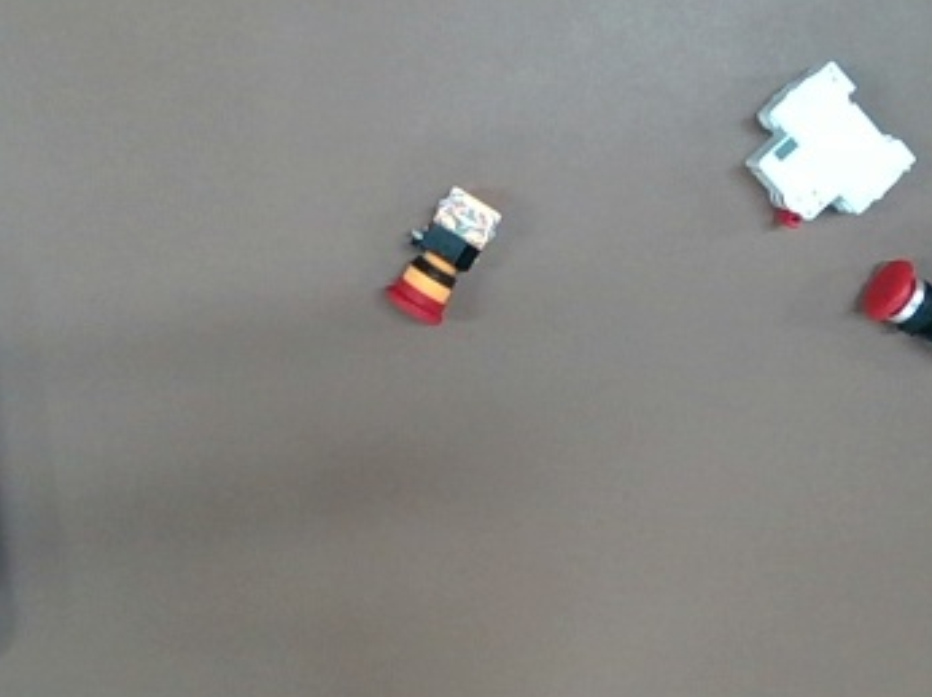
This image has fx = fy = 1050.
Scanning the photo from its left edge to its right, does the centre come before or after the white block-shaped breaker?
before
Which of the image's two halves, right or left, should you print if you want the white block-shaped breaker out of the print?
left
